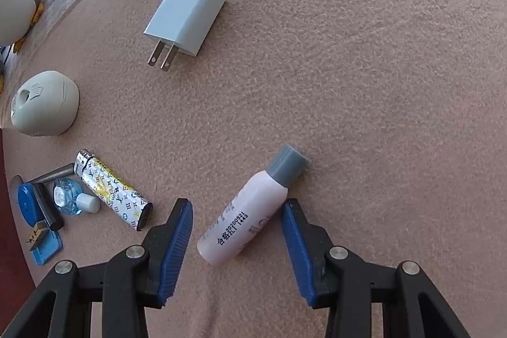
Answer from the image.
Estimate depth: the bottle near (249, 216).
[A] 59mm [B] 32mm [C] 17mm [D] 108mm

D

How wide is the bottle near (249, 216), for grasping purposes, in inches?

0.8in

